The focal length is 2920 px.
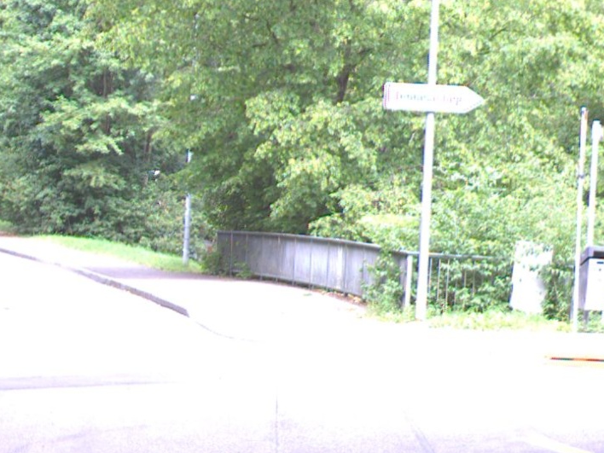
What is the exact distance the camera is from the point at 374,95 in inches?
2249

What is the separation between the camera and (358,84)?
6266 cm

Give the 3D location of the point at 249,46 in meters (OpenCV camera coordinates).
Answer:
(-1.12, -3.80, 62.26)

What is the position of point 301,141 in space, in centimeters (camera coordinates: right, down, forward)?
(-1, -164, 5696)

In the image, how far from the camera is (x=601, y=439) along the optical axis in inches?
931

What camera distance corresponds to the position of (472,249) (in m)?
43.3

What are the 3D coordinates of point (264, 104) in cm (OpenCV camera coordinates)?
(-77, -246, 5970)

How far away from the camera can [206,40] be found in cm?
5970

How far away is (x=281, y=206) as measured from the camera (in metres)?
62.8

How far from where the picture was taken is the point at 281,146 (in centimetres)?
5679

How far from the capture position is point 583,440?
2293 centimetres

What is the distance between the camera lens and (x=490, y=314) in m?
40.9
